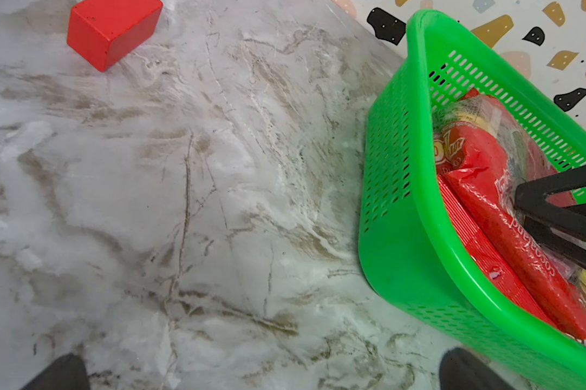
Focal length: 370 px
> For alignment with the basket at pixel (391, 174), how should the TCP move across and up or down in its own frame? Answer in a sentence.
The gripper should go 88 mm right and 30 mm down.
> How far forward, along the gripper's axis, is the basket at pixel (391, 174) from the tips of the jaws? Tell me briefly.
About 156 mm.
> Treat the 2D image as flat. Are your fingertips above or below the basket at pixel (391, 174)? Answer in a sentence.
In the 2D image, the fingertips are below the basket at pixel (391, 174).
